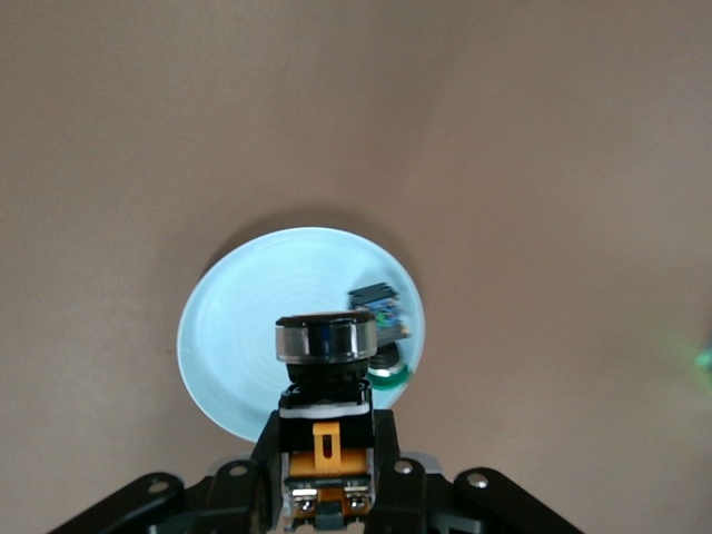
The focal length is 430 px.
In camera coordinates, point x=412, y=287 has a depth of 330 mm.
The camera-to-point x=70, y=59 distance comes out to 250 mm.
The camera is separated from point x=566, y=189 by 361 mm.
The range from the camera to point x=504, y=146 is 334 mm.
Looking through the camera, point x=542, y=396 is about 433 mm away.
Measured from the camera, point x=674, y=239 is 408 mm away.
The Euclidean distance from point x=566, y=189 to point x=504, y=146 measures 73 mm.
